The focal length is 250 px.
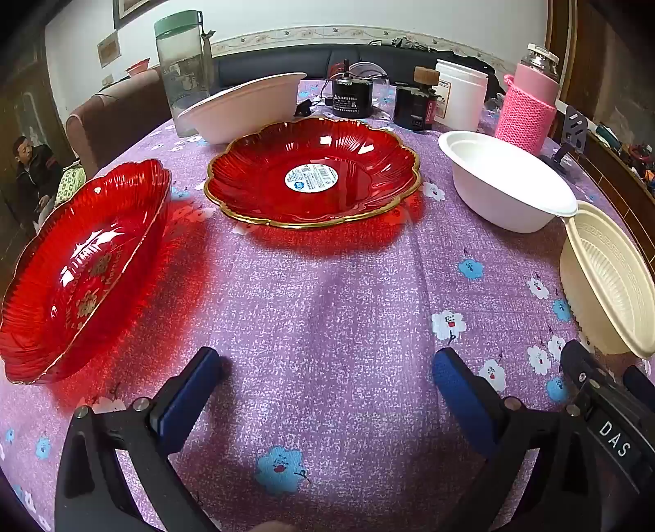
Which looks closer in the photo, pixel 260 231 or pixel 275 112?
pixel 260 231

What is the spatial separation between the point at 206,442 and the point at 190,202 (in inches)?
6.88

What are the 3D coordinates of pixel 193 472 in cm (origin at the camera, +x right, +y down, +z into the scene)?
(-5.8, 8.5, 7.2)

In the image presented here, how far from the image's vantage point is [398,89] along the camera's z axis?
0.784 ft

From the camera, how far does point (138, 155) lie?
26.3 cm

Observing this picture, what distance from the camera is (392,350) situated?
11.0 cm

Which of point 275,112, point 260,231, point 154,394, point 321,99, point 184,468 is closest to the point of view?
point 184,468

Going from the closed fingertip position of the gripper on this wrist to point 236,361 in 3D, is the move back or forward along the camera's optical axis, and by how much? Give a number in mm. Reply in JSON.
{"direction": "back", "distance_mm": 24}

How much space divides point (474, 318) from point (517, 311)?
3.6 centimetres

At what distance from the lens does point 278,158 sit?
7.96 inches

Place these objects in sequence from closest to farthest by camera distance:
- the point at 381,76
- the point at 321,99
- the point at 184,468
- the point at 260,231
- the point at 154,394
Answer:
the point at 184,468 → the point at 154,394 → the point at 260,231 → the point at 381,76 → the point at 321,99

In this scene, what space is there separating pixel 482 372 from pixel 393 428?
5.3 cm

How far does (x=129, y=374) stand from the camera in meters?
0.097

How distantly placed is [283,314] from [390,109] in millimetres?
362

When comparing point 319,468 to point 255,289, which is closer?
point 319,468

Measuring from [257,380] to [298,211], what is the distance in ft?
0.360

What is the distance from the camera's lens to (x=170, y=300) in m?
0.125

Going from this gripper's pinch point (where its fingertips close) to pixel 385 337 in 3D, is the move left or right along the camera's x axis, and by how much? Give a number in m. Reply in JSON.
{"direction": "right", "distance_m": 0.027}

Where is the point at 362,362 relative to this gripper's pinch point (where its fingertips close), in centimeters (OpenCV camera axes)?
(1.6, 0.4, -2.3)

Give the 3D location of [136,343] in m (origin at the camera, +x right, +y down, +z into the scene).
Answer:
(-0.107, 0.038, 0.108)

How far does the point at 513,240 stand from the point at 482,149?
0.090 metres

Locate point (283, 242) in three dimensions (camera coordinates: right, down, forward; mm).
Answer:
(-27, -20, 150)

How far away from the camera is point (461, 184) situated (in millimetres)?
159

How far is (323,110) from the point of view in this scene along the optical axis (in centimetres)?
30.2

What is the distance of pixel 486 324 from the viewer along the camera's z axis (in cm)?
11.6

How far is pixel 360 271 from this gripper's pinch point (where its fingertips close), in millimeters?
42

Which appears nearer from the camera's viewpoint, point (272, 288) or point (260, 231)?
point (272, 288)
